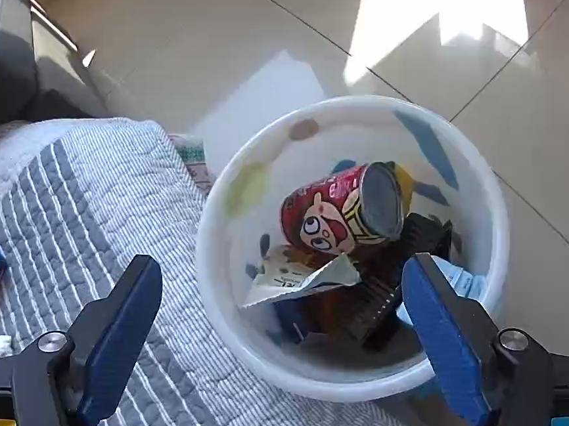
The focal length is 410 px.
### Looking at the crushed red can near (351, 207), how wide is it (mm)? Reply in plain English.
The real-world width of the crushed red can near (351, 207) is close to 52 millimeters.

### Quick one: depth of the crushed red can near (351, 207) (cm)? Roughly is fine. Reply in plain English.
The crushed red can near (351, 207) sits 25 centimeters from the camera.

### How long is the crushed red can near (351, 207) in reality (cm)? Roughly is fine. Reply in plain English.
The longest visible dimension of the crushed red can near (351, 207) is 9 centimeters.

